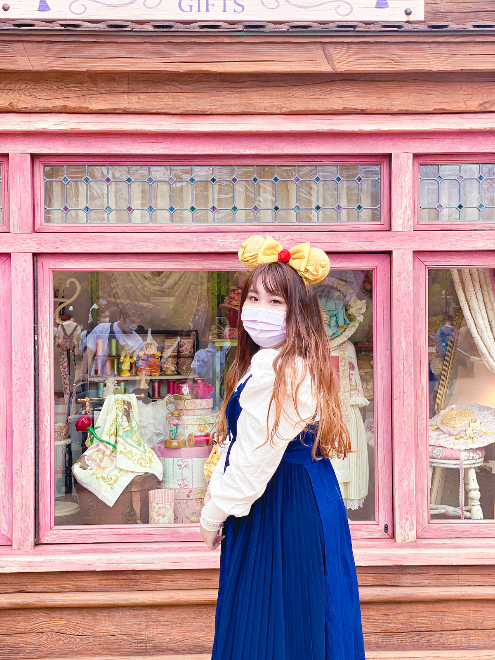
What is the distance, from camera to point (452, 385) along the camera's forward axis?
3.47 meters

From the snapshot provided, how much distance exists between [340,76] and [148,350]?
189 centimetres

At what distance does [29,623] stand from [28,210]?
7.38 feet

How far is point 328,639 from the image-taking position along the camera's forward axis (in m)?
2.07

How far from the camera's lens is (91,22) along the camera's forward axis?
3.07m

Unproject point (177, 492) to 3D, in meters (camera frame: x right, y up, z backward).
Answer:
(-0.42, -0.96, -3.48)

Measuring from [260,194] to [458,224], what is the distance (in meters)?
1.13

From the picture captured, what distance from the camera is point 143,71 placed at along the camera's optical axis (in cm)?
309

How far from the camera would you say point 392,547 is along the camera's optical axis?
3203mm

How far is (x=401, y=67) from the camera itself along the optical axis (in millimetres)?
3119

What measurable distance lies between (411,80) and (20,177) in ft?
7.21

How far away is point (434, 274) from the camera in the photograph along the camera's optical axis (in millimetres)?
3373

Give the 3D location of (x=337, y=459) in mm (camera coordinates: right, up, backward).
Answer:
(536, -770, -3498)

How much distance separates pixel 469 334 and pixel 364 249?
858 mm

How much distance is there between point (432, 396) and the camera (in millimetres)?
3400

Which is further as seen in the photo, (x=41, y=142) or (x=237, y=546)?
(x=41, y=142)

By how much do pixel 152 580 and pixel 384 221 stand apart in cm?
236

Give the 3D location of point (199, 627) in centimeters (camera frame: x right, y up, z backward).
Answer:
(-26, -164, -323)

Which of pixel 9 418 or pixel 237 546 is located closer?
pixel 237 546

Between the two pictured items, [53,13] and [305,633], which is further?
[53,13]

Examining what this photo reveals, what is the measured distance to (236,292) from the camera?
11.3ft
